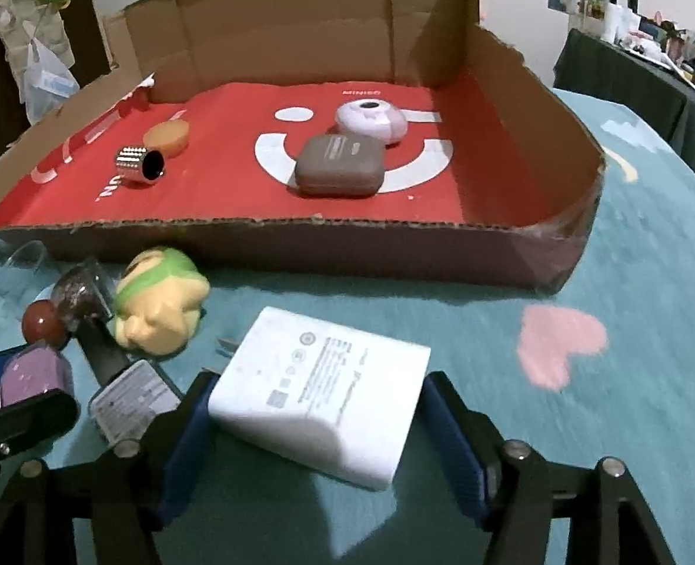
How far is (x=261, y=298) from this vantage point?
152mm

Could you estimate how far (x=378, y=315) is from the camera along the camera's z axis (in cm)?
14.4

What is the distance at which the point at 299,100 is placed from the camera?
296mm

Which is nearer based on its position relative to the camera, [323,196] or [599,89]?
[323,196]

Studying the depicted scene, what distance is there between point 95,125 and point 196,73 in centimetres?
12.2

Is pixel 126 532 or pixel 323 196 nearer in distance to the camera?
pixel 126 532

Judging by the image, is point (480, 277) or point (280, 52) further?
point (280, 52)

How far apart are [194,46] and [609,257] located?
0.401 meters

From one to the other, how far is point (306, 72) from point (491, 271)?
0.939 ft

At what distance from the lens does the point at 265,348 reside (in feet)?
0.354

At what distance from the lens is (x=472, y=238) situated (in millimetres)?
117

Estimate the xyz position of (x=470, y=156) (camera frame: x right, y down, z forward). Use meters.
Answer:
(0.079, -0.080, 0.212)

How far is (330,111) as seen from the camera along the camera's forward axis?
0.913 feet

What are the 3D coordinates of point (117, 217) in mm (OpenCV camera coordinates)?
(-145, -42, 192)

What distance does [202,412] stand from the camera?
0.303ft

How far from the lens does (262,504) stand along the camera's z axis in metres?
0.096

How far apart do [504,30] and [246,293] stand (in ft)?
4.335

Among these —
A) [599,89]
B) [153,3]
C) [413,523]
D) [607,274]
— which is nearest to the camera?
[413,523]

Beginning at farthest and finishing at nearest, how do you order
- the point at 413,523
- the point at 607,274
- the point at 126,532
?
1. the point at 607,274
2. the point at 413,523
3. the point at 126,532

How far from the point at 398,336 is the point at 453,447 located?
58mm

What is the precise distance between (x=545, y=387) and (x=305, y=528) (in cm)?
9.8

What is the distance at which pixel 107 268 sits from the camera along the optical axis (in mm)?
166

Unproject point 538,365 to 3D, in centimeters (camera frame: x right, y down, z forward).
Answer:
(7.5, 3.2, 12.4)
